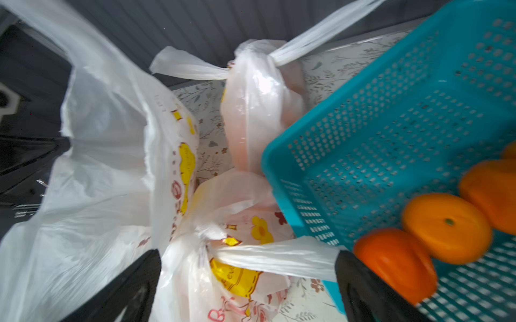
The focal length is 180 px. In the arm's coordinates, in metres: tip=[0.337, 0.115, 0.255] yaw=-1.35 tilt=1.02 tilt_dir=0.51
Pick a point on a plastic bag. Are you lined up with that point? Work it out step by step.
Plastic bag: pixel (262, 105)
Spot straight below the gripper: (286, 261)
Error right in the picture: about -0.029 m
Error up in the picture: about 0.198 m
Picture right, in the arm's axes = (cos(yaw), sin(yaw)) = (cos(-1.35), sin(-1.35)) = (0.219, -0.976)
Picture up, in the arm's axes = (-sin(yaw), cos(yaw)) = (0.976, 0.219)
Move = error right * picture right + error up * picture up = -0.029 * (0.219, -0.976) + 0.198 * (0.976, 0.219) = (0.187, 0.072) m
Target = tip + move = (0.337, 0.115) + (0.187, 0.072) = (0.524, 0.187) m
Distance to move = sqrt(0.187^2 + 0.072^2) = 0.200 m
Lined up (within 0.02 m)? 0.200 >= 0.02, so no
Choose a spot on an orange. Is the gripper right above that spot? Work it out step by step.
Orange: pixel (395, 255)
Spot straight below the gripper: (286, 261)
Error right in the picture: about 0.096 m
Error up in the picture: about 0.006 m
Picture right, in the arm's axes = (cos(yaw), sin(yaw)) = (cos(-1.35), sin(-1.35)) = (0.219, -0.976)
Picture up, in the arm's axes = (-sin(yaw), cos(yaw)) = (0.976, 0.219)
Move = error right * picture right + error up * picture up = 0.096 * (0.219, -0.976) + 0.006 * (0.976, 0.219) = (0.027, -0.092) m
Target = tip + move = (0.337, 0.115) + (0.027, -0.092) = (0.364, 0.023) m
Distance to move = sqrt(0.027^2 + (-0.092)^2) = 0.096 m
Lined up (within 0.02 m)? 0.096 >= 0.02, so no
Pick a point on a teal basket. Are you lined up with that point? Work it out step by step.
Teal basket: pixel (389, 143)
Spot straight below the gripper: (286, 261)
Error right in the picture: about 0.146 m
Error up in the picture: about 0.162 m
Picture right, in the arm's axes = (cos(yaw), sin(yaw)) = (cos(-1.35), sin(-1.35)) = (0.219, -0.976)
Picture up, in the arm's axes = (-sin(yaw), cos(yaw)) = (0.976, 0.219)
Move = error right * picture right + error up * picture up = 0.146 * (0.219, -0.976) + 0.162 * (0.976, 0.219) = (0.190, -0.107) m
Target = tip + move = (0.337, 0.115) + (0.190, -0.107) = (0.527, 0.008) m
Distance to move = sqrt(0.190^2 + (-0.107)^2) = 0.218 m
Lined up (within 0.02 m)? 0.218 >= 0.02, so no
